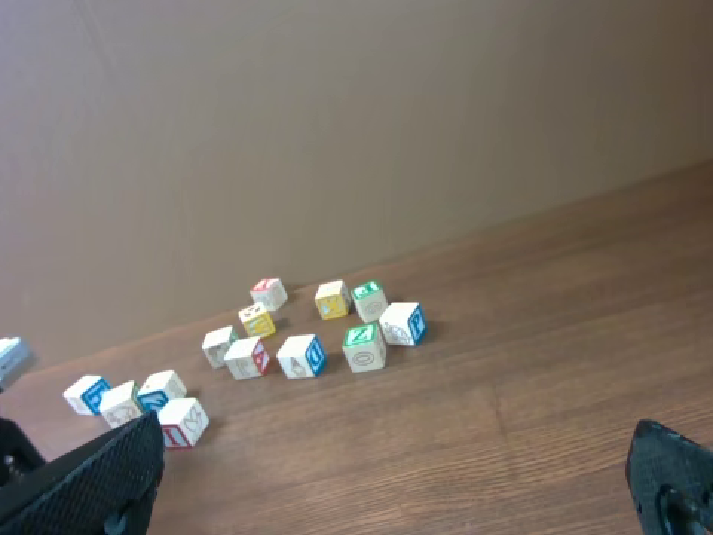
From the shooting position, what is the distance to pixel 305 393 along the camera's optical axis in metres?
0.437

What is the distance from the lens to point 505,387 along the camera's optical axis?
0.358m

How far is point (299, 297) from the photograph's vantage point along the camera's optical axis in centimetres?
61.9

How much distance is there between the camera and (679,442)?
7.6cm

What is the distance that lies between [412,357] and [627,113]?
1.364 ft

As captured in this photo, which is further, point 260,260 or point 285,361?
point 260,260

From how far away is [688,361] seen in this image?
0.318 metres

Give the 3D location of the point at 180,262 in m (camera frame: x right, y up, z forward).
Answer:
(-0.225, 0.007, 0.641)

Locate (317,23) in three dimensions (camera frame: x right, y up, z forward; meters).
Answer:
(-0.042, 0.266, 0.527)

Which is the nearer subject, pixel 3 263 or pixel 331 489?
pixel 331 489

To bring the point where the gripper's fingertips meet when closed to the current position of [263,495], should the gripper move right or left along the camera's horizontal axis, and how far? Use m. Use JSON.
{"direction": "left", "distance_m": 0.073}

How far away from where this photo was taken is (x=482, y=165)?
592mm

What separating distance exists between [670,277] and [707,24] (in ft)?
1.124

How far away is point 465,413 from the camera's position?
0.347 m

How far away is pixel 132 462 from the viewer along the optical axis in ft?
0.288

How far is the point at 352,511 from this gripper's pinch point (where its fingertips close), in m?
0.246

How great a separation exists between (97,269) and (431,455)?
51.3 cm

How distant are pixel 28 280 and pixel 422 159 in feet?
1.720

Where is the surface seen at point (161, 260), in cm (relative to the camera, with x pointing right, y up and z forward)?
(-24.9, 0.9, 64.0)

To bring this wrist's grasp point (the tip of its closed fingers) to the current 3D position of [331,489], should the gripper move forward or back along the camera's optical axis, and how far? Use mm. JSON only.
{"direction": "forward", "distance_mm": 235}

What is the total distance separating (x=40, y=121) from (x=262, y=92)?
250mm

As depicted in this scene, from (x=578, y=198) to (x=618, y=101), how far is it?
0.412ft

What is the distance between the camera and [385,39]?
533 millimetres

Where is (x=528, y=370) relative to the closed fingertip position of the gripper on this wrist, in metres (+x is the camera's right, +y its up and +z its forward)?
(0.126, -0.045, 0.270)

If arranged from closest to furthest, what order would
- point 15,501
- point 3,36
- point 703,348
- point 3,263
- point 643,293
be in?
point 15,501, point 703,348, point 643,293, point 3,36, point 3,263

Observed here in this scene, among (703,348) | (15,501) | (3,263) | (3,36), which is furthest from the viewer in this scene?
(3,263)

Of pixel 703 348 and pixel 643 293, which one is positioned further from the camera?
pixel 643 293
